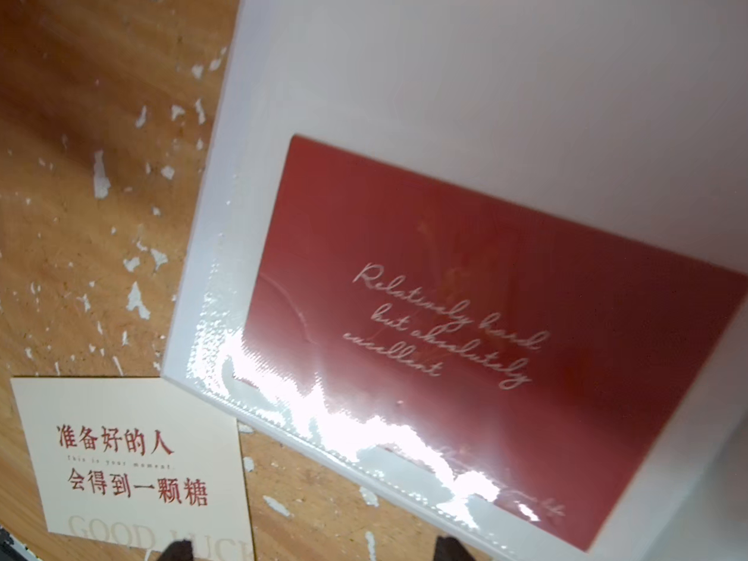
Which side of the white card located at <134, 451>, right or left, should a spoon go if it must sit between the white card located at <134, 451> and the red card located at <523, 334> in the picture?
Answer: right
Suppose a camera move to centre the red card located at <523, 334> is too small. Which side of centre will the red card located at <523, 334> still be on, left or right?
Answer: right
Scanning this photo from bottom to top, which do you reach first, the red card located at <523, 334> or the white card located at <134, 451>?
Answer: the white card
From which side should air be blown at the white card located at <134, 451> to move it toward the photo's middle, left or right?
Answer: left
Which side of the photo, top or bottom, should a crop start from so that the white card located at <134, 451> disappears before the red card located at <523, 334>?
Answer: bottom
